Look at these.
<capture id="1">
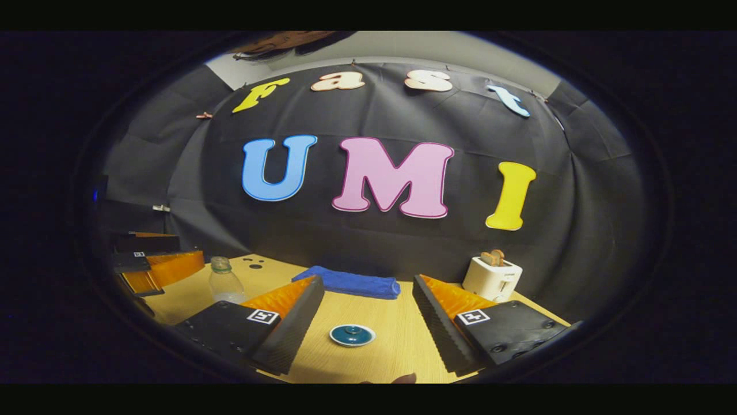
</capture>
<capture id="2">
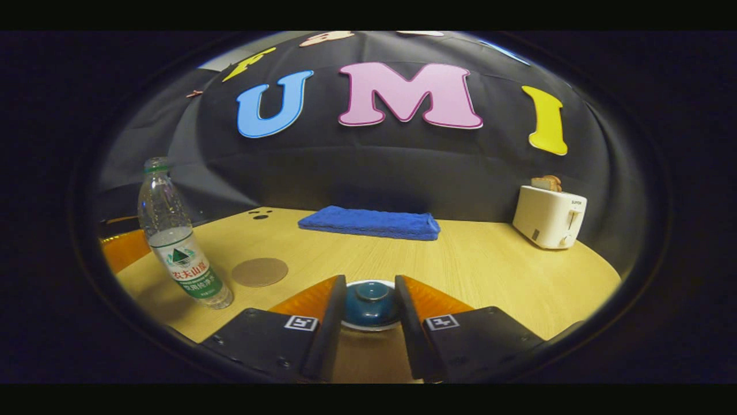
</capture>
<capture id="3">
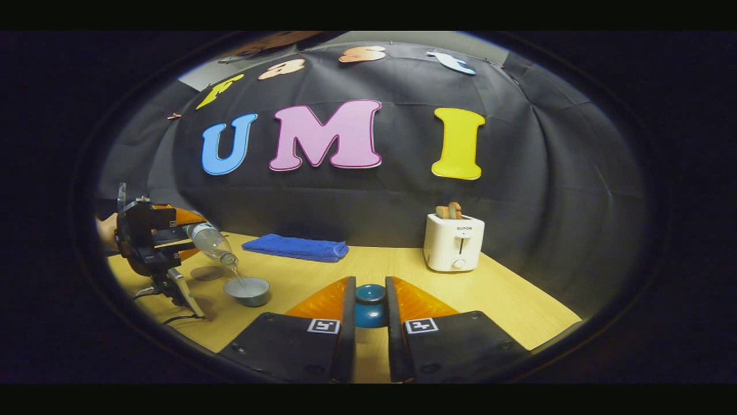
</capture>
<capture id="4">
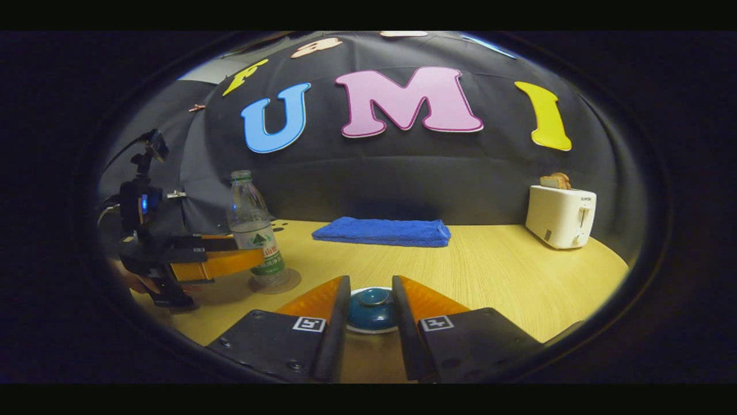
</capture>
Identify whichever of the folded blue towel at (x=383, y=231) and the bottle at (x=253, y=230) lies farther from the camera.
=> folded blue towel
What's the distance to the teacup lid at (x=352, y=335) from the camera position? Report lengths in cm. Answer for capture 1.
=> 27.8
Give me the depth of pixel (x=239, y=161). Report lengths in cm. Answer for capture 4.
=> 50.4
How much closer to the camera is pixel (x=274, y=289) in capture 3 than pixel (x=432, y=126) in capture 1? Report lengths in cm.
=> 20.0
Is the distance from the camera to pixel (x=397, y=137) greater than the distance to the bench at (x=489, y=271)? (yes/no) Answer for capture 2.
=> Yes.
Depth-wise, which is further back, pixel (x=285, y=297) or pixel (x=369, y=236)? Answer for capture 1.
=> pixel (x=369, y=236)
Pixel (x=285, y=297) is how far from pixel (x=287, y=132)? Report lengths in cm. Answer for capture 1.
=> 68.2
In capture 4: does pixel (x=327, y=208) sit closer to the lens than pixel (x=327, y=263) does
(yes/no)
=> No.
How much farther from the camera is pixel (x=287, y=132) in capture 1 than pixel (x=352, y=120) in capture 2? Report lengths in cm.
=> 15.3
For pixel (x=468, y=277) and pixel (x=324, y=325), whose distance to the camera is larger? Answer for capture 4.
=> pixel (x=468, y=277)
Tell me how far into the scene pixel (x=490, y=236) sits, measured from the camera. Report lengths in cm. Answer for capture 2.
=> 36.8
